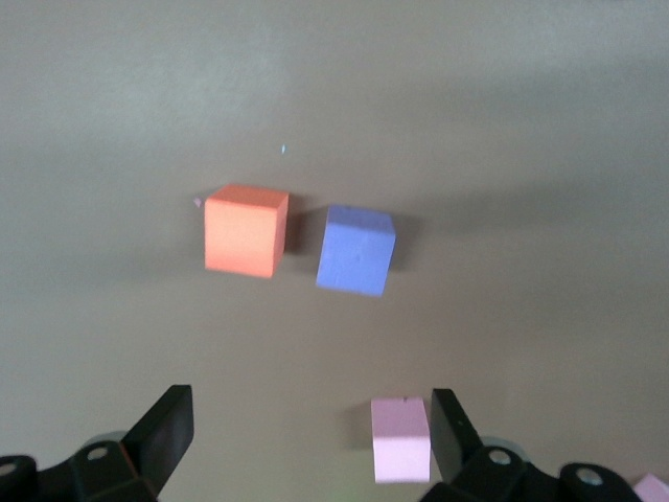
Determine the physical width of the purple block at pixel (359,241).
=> 5.8 cm
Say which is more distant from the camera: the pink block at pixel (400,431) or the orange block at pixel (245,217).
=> the pink block
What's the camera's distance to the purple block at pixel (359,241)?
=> 34.3 cm
